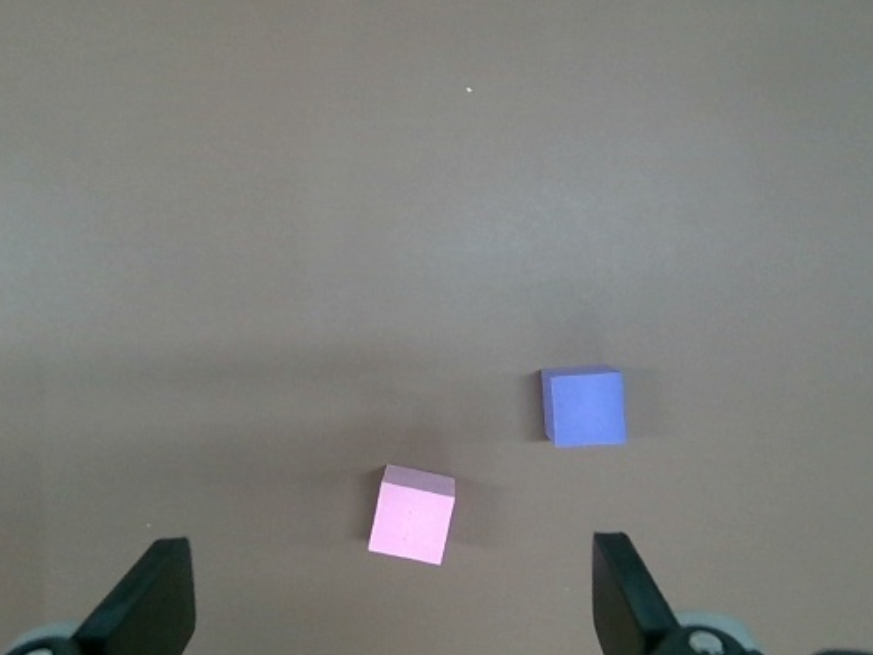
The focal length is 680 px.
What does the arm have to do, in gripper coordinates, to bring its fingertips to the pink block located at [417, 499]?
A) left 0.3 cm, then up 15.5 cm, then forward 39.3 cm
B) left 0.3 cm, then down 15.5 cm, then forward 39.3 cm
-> B
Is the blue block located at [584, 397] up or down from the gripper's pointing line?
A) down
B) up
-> A
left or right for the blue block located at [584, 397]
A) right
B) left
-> A
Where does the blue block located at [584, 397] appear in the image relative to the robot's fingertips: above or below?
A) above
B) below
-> A
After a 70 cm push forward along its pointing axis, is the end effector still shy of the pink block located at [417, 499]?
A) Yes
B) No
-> B
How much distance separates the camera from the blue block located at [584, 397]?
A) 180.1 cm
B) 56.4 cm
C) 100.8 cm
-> B
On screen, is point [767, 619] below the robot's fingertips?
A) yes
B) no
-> A
